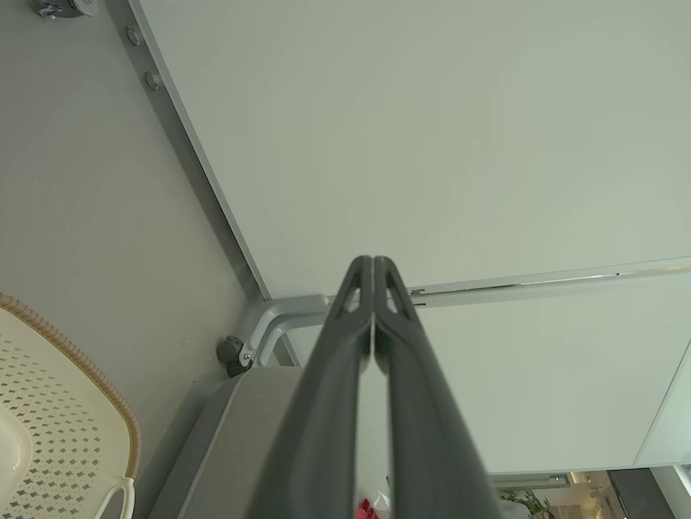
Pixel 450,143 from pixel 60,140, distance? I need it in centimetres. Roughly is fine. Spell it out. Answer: sixty-seven centimetres
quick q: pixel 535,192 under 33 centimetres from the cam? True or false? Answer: false
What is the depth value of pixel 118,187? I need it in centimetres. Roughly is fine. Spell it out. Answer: sixty-four centimetres
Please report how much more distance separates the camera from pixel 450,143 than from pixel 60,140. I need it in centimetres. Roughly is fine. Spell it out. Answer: fourteen centimetres
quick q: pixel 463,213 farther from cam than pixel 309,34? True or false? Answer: true
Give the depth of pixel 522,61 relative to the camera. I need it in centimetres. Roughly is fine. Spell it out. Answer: fifty-eight centimetres
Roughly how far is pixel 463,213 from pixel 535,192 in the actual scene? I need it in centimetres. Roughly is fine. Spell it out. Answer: fifteen centimetres
